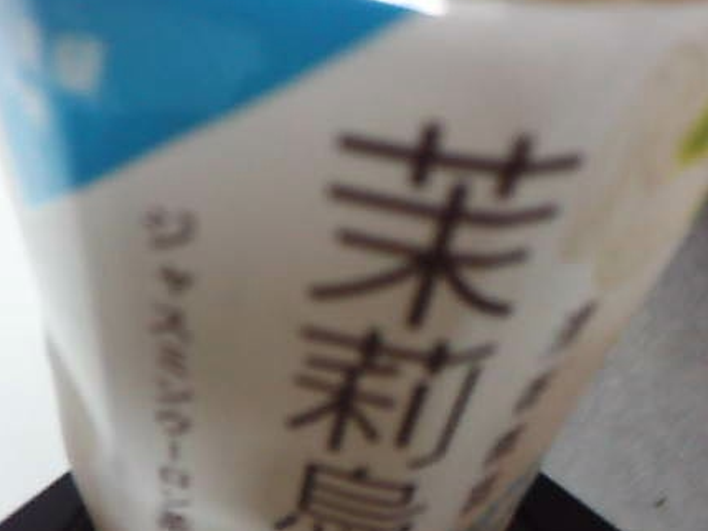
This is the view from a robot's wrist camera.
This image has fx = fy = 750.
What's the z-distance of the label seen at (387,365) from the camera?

Looks like 4.6 centimeters.

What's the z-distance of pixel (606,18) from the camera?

Looks like 9.1 centimeters.

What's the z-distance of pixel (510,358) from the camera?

Looks like 12.6 centimeters.

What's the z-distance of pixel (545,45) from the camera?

Looks like 7.3 centimeters.

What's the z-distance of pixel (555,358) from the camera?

Looks like 14.6 centimeters.

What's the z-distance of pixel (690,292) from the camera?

Looks like 26.6 centimeters.

